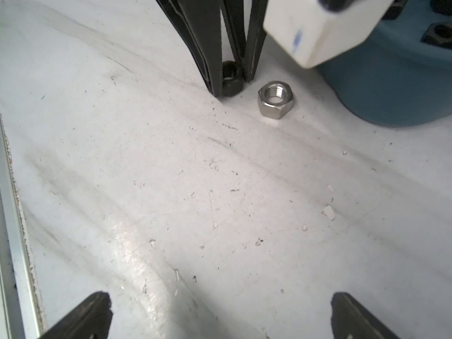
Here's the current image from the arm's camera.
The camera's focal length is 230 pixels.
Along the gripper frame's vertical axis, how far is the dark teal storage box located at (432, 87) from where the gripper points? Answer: Up by 73 mm
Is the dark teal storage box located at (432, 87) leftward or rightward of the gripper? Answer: Right
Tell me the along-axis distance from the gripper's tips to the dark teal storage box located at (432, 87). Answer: About 64 mm
